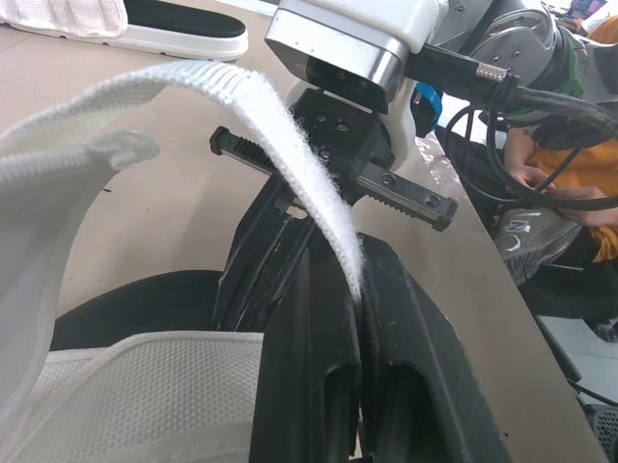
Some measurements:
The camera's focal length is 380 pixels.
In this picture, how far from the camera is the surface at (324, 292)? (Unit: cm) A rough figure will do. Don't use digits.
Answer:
seven centimetres
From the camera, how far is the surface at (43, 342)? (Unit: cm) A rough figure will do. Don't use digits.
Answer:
eleven centimetres
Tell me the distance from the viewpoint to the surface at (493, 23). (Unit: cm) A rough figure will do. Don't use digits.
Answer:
nineteen centimetres
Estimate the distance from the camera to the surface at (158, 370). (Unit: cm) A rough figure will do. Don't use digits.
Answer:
twelve centimetres
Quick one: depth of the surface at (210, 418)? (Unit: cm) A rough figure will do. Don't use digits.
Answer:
eleven centimetres
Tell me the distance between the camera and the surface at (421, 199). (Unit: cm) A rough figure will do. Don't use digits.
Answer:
fifteen centimetres
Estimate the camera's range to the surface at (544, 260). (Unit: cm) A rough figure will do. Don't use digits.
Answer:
seventy-nine centimetres
